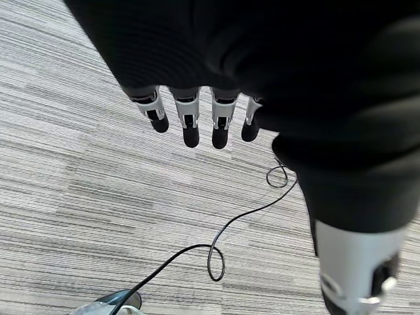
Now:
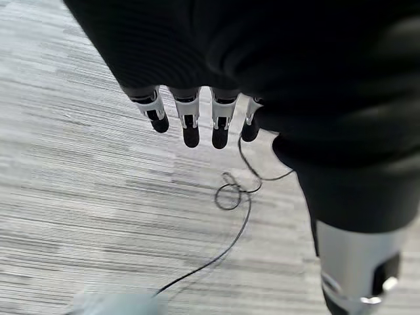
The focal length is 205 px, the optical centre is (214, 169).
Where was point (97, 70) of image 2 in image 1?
hidden
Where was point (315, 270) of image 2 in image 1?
hidden
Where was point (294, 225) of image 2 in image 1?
hidden
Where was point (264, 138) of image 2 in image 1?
hidden
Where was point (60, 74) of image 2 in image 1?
hidden
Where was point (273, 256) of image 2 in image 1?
hidden
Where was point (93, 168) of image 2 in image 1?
[161, 137]
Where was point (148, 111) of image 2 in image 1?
on the gripper
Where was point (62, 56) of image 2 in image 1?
hidden
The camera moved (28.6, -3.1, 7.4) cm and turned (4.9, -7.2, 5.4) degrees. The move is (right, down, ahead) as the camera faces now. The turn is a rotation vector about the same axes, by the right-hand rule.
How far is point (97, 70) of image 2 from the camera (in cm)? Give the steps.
Match in image 1: hidden, so can't triangulate
Depth: about 80.8 cm
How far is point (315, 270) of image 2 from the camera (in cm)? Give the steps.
Match in image 1: hidden, so can't triangulate
Depth: about 66.2 cm
